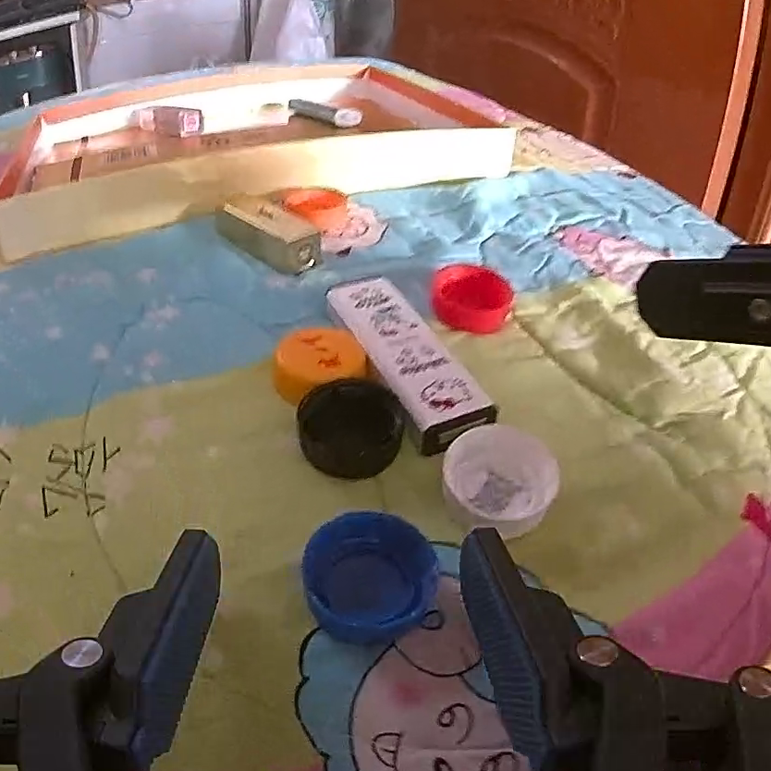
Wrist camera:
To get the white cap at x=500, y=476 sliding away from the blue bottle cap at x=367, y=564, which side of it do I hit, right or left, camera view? Left
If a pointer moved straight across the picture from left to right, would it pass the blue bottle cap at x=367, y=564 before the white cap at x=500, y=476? Yes
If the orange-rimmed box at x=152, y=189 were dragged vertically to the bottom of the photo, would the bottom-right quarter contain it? No
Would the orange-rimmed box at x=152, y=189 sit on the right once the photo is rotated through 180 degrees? Yes
